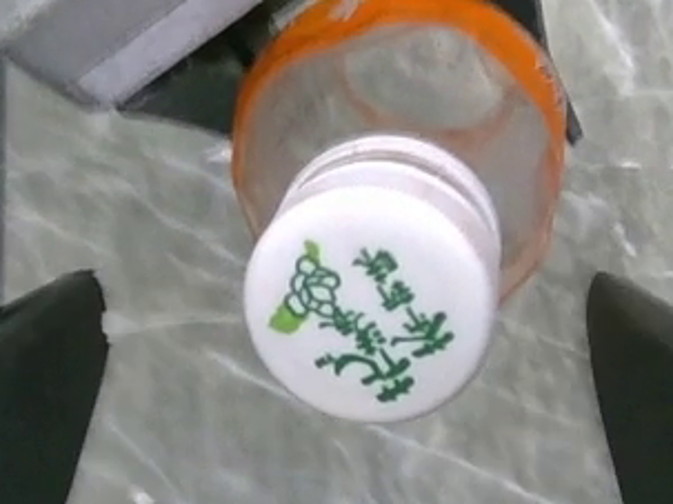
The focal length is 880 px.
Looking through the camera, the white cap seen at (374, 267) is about 10 cm away.
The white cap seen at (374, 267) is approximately 3 cm in width.
